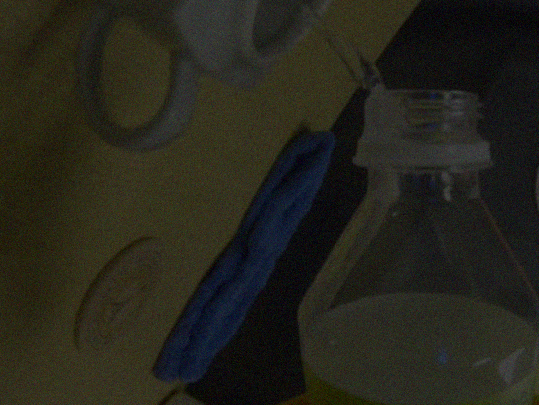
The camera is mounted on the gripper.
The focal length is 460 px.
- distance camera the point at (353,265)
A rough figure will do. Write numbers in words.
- Four inches
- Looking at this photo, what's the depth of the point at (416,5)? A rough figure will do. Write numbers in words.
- Twenty-eight inches
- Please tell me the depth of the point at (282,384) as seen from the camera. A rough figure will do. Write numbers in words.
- Twenty-six inches
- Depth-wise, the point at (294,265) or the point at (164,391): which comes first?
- The point at (164,391)
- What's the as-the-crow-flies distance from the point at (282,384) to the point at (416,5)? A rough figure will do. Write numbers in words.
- Thirty-one inches
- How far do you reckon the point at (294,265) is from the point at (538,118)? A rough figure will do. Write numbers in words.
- Twenty-one inches
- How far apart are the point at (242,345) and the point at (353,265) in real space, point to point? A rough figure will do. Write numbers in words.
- Twenty-five inches
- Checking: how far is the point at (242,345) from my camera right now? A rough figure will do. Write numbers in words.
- Twenty-seven inches
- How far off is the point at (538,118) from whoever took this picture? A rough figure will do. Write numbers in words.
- Twenty-eight inches
